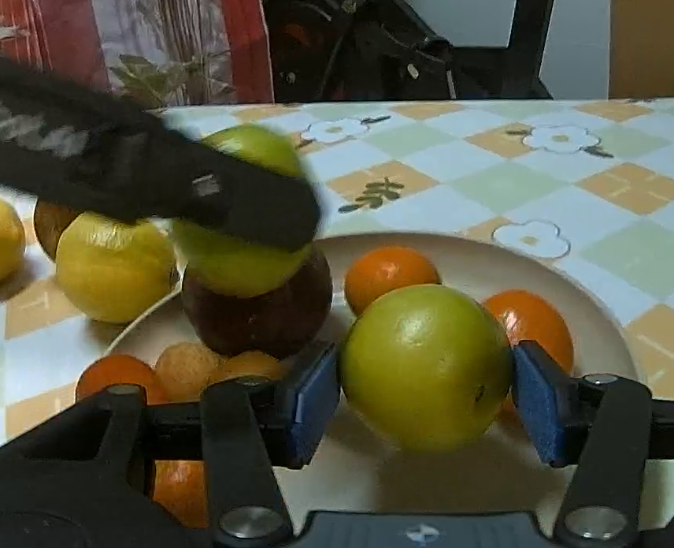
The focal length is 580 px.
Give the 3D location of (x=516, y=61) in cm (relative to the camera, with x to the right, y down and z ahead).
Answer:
(31.9, -38.1, 97.4)

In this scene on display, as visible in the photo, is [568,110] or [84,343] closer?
[84,343]

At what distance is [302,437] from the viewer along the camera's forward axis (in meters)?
0.100

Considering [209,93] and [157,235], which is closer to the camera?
[157,235]

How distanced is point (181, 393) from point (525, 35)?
94.0 centimetres

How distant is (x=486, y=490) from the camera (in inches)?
6.57

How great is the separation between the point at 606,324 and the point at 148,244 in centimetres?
19.8

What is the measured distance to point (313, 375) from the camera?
0.116m

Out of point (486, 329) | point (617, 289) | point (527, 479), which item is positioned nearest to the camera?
point (486, 329)

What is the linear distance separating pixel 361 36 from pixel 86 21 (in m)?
0.576

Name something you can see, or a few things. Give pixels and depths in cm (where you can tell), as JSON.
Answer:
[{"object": "dark red apple", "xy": [261, 313], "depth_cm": 21.0}, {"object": "yellow-green apple", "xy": [427, 360], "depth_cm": 12.5}, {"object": "exercise bike", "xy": [384, 20]}]

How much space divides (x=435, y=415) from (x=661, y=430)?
0.053 m

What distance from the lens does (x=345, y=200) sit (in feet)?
1.182

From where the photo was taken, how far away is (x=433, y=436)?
0.418 feet

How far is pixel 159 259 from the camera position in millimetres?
265

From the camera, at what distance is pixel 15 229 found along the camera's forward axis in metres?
0.325

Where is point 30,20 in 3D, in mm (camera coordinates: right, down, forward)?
(-567, -426, 882)

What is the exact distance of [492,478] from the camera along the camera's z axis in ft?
0.556
